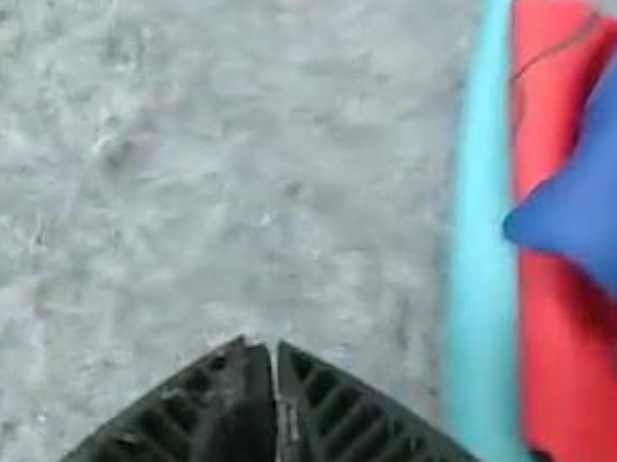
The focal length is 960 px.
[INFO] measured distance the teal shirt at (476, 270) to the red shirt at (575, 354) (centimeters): 3.6
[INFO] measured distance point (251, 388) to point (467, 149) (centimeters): 13.7
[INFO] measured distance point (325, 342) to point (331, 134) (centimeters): 5.6
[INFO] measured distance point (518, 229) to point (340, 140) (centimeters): 6.7
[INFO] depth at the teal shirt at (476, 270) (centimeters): 22.9
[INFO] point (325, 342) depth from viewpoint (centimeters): 23.3
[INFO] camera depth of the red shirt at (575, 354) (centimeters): 20.2
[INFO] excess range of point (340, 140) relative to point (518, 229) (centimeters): 5.1
